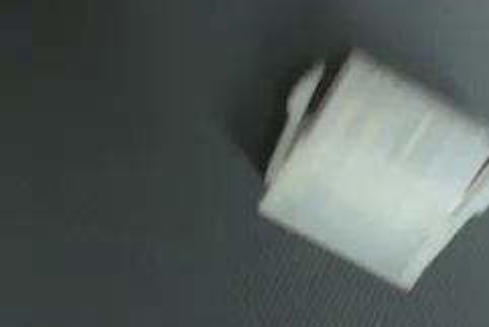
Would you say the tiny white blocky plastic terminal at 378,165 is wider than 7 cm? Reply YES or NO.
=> NO
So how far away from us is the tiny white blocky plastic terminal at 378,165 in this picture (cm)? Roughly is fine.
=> Maybe 16 cm.
